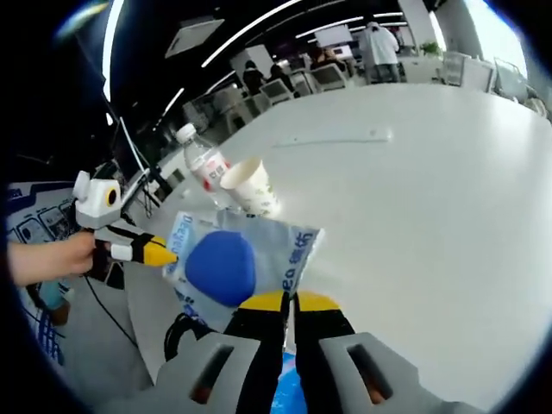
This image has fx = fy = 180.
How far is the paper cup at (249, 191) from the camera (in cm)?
24.0
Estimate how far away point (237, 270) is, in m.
0.159
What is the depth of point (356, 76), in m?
1.991
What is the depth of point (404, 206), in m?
0.186
